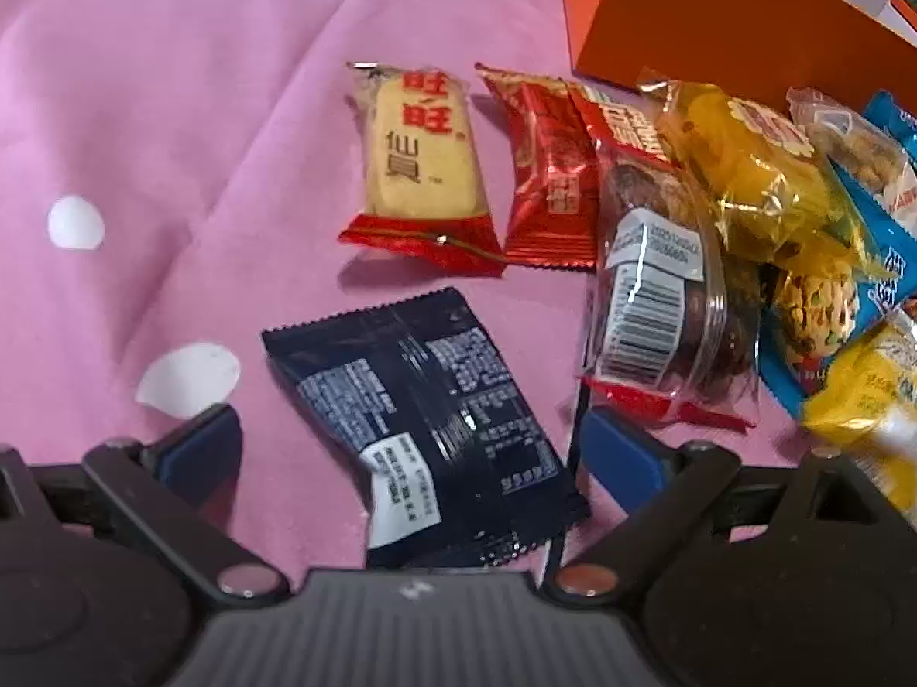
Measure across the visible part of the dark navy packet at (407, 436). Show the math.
True size ≈ 5.6 cm
Edge pixels: (345, 467), (516, 384)
Size in pixels = sqrt((516 - 345)^2 + (467 - 384)^2) = 190 px
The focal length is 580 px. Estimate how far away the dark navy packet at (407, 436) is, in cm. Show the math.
Depth = focal length * true size / size in pixels = 580 * 5.6 / 190 = 17.1 cm
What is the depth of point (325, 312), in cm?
18.5
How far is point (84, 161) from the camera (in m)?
0.208
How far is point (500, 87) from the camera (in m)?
0.246
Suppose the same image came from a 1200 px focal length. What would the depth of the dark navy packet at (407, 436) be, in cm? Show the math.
Depth = focal length * true size / size in pixels = 1200 * 5.6 / 190 = 35.4 cm
